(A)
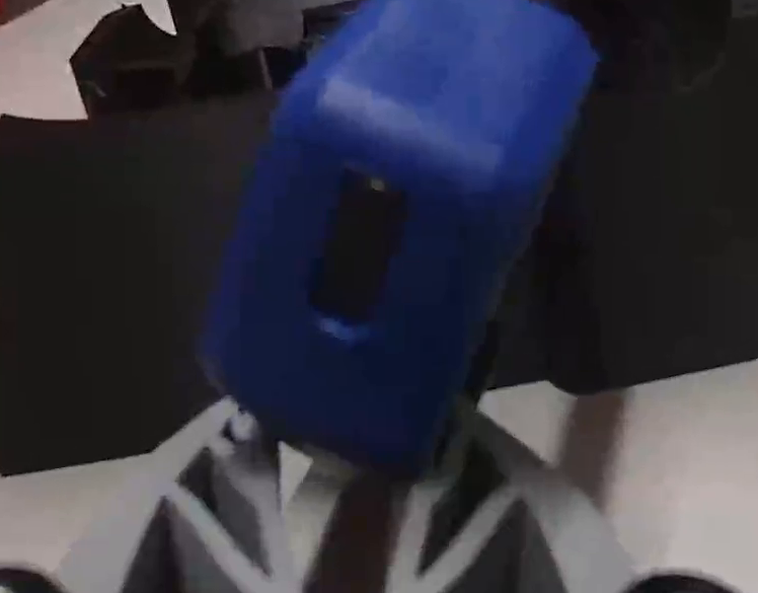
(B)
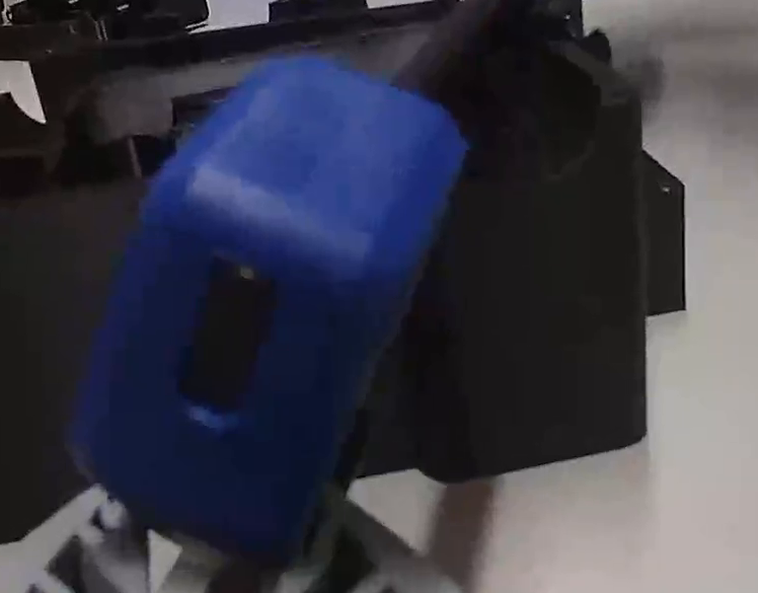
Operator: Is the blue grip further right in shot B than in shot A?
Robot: no
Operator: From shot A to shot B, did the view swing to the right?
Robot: yes
